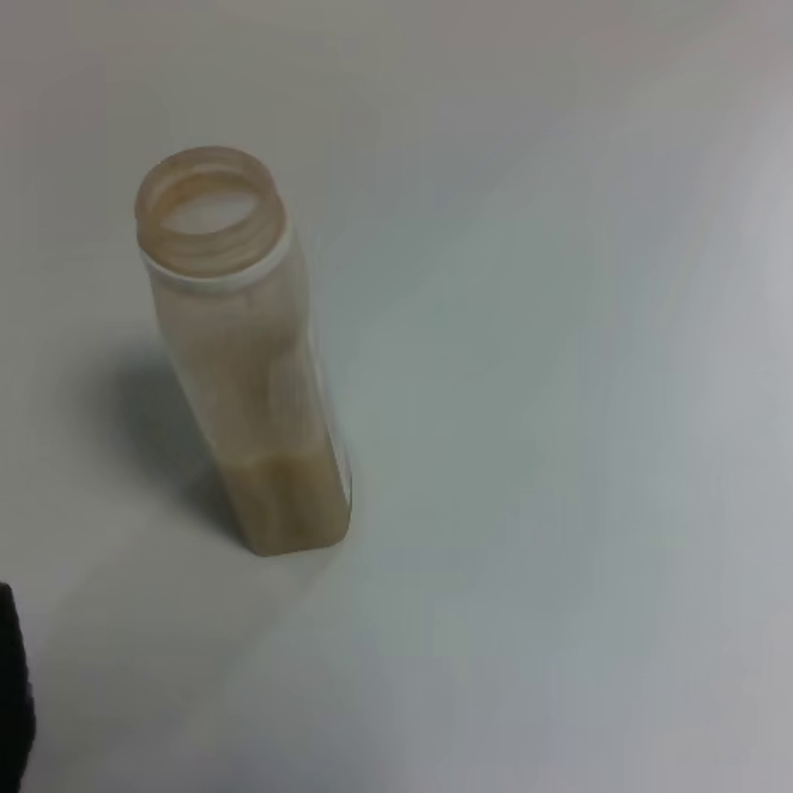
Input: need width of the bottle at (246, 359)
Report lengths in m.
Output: The real width of the bottle at (246, 359) is roughly 0.040 m.
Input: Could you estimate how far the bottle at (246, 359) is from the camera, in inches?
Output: From the lens, the bottle at (246, 359) is about 11.2 in away.
